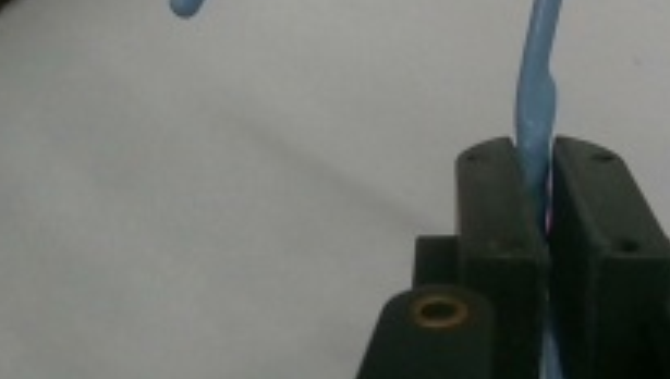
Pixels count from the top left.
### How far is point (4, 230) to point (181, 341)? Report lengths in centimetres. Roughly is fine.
7 centimetres

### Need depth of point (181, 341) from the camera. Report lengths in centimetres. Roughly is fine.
20 centimetres

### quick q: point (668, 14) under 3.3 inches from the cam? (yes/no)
no

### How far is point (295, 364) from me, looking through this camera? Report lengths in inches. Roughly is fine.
7 inches

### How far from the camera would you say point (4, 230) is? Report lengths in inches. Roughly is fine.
9 inches

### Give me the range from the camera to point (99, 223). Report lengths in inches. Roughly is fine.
9 inches

